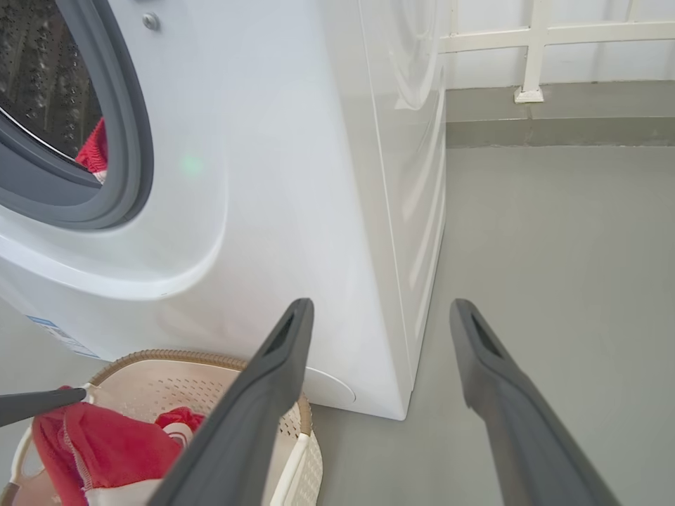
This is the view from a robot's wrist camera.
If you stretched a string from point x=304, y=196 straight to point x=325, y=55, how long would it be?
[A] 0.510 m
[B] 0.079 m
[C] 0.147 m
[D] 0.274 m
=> B
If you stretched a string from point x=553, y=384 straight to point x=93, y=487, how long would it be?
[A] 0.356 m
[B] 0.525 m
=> B
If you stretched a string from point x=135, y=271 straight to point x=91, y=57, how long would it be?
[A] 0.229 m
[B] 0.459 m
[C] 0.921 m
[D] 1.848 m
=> A
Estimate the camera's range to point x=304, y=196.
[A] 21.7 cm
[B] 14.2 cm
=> A
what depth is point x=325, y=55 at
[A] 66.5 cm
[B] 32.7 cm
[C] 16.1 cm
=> C
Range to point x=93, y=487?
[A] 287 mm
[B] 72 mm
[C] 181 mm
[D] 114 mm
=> A
